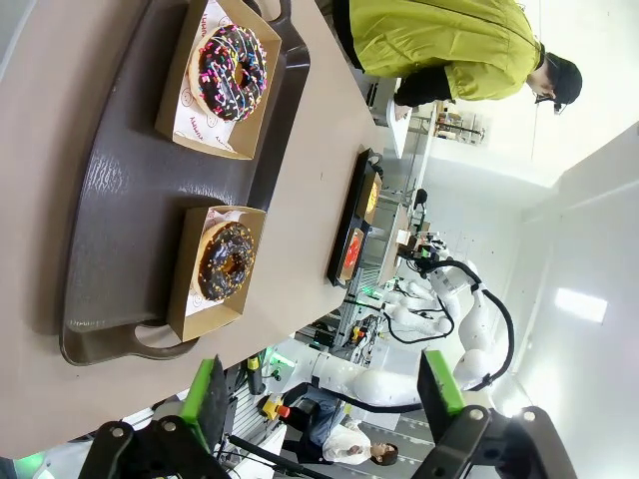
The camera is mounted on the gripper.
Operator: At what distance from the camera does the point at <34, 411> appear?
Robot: 20.7 cm
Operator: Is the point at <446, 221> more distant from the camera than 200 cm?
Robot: Yes
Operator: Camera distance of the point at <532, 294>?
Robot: 368.4 cm
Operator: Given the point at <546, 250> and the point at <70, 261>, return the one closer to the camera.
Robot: The point at <70, 261>
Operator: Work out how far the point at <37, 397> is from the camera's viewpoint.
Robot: 21.1 cm
